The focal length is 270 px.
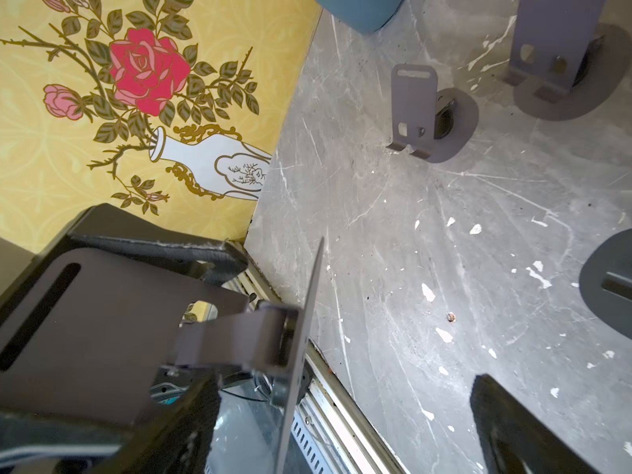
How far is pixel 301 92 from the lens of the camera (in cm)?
54.7

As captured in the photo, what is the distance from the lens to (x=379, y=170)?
1.269 ft

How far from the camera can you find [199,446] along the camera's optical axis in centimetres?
9.0

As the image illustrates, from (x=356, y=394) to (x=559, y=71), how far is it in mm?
411

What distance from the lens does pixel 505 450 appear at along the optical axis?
7.4 cm

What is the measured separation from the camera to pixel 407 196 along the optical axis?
348mm

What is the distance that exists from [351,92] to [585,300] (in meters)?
0.399

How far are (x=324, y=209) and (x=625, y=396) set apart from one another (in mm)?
396

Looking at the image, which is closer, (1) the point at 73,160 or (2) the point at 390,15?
(2) the point at 390,15

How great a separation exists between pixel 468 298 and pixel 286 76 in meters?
0.559

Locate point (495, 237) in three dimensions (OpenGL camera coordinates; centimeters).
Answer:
(19.2, 0.0, -26.8)

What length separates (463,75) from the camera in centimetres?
30.9

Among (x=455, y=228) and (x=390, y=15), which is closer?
(x=455, y=228)

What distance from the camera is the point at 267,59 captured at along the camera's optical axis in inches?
22.68

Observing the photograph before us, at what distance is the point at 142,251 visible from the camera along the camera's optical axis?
0.119 metres

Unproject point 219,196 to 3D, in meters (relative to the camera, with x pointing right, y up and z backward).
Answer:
(-0.228, 0.090, -0.664)

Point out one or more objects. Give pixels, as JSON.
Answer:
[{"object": "slotted back plate", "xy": [87, 323]}]

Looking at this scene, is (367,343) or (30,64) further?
(30,64)
